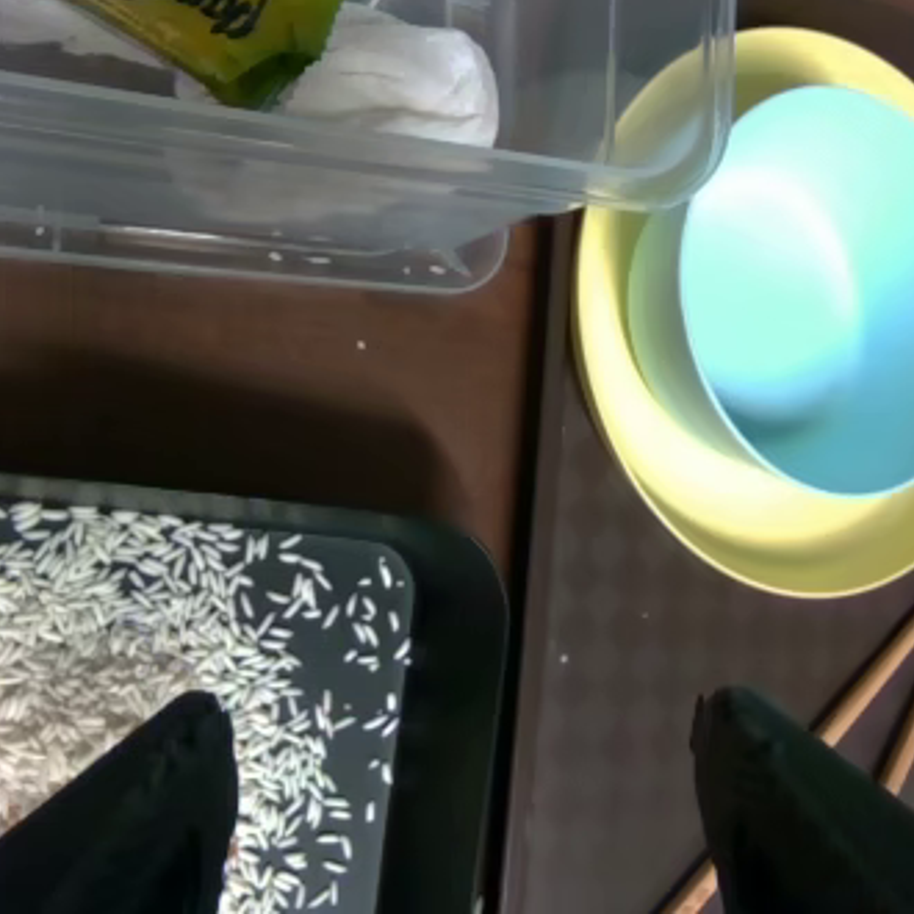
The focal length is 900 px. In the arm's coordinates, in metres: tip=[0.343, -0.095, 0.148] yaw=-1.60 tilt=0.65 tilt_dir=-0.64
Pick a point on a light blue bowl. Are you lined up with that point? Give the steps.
Light blue bowl: at (832, 272)
Going straight down, the gripper lands at: (217, 579)
Error right in the image ≈ 0.206 m
Error up in the image ≈ 0.099 m
Image right, in the arm's axes = (cos(yaw), sin(yaw)) = (cos(-1.60), sin(-1.60)) = (-0.029, -1.000)
Image up, in the arm's axes = (-sin(yaw), cos(yaw)) = (1.000, -0.029)
Move = error right · image right + error up · image up = 0.206 · (-0.029, -1.000) + 0.099 · (1.000, -0.029) = (0.093, -0.209) m
New position = tip + move = (0.343, -0.095) + (0.093, -0.209) = (0.436, -0.304) m
Length of the move = √(0.093² + (-0.209)²) = 0.229 m
Lined up (within 0.02 m)? 0.229 ≥ 0.02, so no
